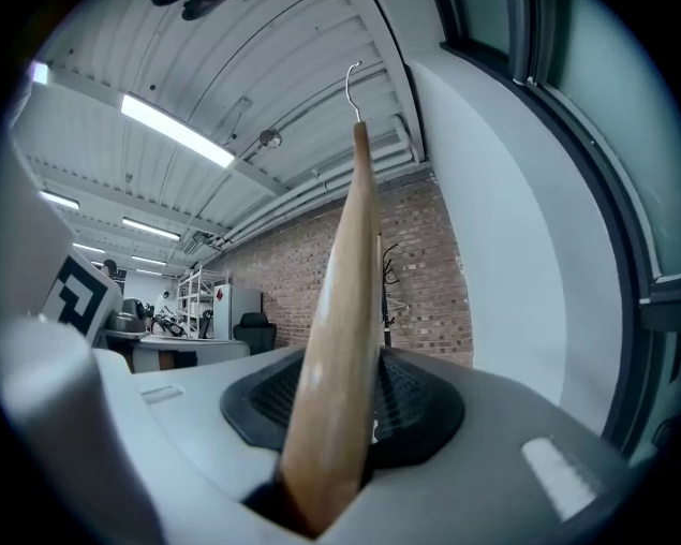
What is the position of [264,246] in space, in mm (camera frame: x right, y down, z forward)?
(-1280, -439, 2571)

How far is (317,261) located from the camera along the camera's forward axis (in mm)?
1924

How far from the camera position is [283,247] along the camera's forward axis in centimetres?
229.8

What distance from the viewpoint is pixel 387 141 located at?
4.565 feet

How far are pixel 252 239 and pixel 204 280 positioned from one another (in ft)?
5.297

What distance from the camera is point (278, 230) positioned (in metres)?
2.441

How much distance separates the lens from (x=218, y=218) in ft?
8.662

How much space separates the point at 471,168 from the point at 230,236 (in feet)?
10.820

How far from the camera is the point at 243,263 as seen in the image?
2866 mm

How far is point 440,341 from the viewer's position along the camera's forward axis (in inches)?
45.65

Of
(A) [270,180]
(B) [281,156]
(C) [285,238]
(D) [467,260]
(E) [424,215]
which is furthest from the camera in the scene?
(C) [285,238]

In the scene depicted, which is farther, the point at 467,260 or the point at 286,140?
the point at 286,140

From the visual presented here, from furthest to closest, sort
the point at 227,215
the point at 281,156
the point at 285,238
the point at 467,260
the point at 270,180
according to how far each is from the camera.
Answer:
the point at 227,215
the point at 285,238
the point at 270,180
the point at 281,156
the point at 467,260

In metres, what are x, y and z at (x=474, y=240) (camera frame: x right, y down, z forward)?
(0.781, -0.183, 0.776)

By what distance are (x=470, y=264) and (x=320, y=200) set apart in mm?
1694

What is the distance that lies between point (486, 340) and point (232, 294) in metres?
2.579

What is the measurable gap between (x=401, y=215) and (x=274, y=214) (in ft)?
5.441

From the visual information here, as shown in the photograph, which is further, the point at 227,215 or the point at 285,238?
the point at 227,215

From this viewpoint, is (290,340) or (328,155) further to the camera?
(290,340)

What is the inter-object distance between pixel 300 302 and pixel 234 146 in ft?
6.425

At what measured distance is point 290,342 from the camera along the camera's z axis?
6.508 feet

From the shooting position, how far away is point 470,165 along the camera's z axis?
0.538 metres

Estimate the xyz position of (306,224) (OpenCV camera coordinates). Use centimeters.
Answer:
(-46.6, -64.7, 212.7)
